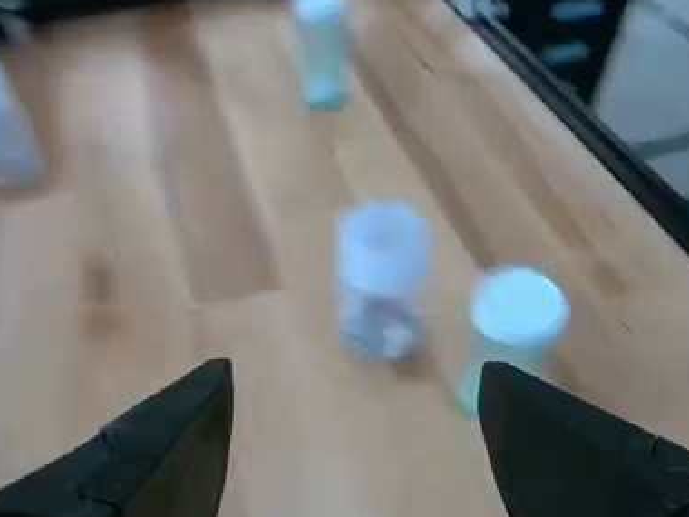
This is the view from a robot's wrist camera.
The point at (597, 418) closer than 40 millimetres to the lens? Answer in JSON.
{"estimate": false}
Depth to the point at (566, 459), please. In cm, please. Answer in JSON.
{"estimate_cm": 7.9}
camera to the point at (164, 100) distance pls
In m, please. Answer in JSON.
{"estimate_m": 0.366}
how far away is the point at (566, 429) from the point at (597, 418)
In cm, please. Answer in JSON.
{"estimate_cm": 0.7}
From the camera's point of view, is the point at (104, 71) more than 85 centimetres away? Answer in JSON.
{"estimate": false}
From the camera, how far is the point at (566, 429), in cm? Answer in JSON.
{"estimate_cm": 7.9}
